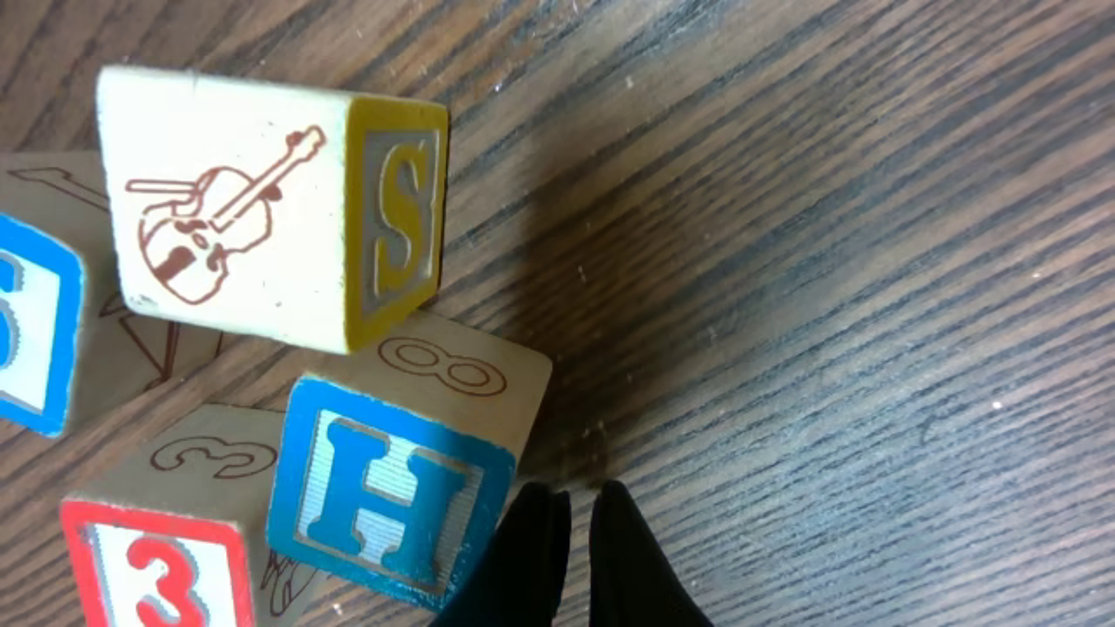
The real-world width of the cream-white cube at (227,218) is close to 29 mm.
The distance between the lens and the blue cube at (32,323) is 73 mm.
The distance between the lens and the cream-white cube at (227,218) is 64 mm.
